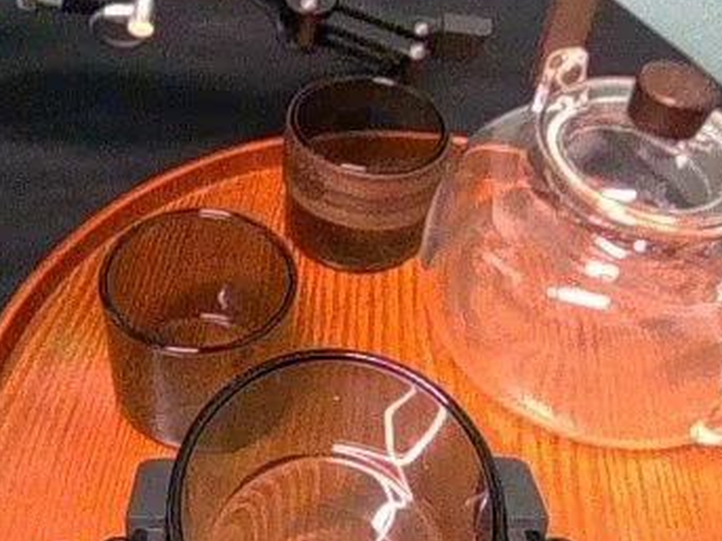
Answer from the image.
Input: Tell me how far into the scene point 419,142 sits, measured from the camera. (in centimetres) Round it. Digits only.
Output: 37
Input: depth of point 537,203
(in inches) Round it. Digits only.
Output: 12
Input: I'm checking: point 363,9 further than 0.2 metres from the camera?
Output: Yes.
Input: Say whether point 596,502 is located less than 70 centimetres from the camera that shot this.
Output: Yes.
